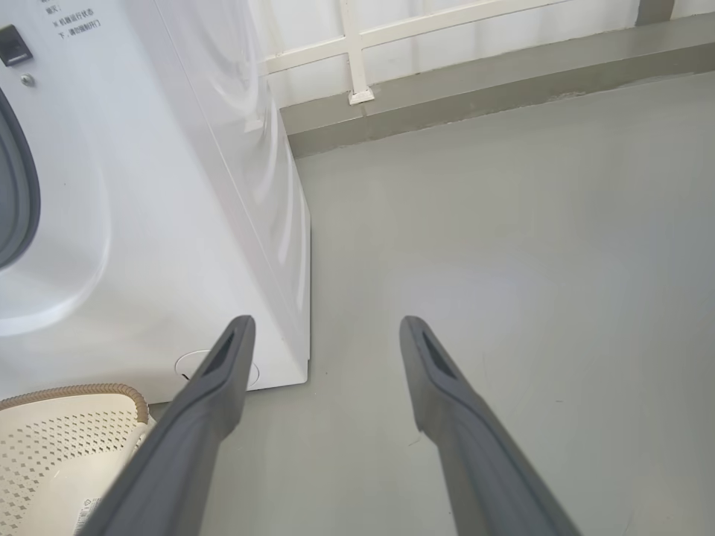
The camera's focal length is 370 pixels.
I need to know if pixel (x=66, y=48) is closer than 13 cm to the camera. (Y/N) N.
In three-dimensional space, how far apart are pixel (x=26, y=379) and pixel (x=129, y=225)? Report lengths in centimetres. About 32.9 cm apart.
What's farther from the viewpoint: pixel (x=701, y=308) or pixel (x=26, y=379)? pixel (x=701, y=308)
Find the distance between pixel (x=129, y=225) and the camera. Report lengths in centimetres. About 27.4 cm from the camera.
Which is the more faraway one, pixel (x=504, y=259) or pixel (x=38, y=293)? pixel (x=504, y=259)
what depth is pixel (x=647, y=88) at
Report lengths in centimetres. Approximately 92.0 cm.
